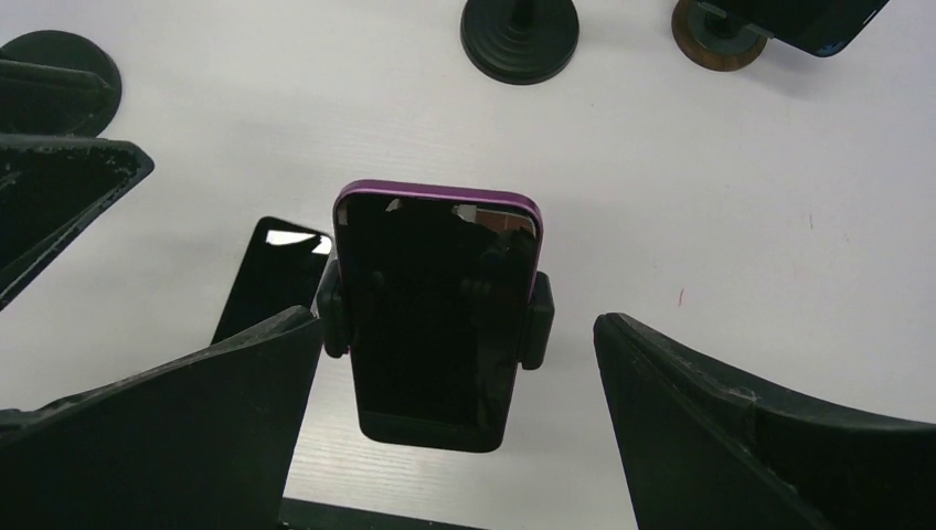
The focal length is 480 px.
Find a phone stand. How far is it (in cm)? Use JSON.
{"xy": [518, 32], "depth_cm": 43.9}
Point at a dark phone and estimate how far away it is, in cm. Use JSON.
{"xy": [817, 24], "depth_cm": 38.0}
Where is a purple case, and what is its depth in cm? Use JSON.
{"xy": [479, 198], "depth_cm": 15.4}
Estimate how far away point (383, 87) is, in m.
0.442
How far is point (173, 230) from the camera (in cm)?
41.2
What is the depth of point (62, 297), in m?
0.400
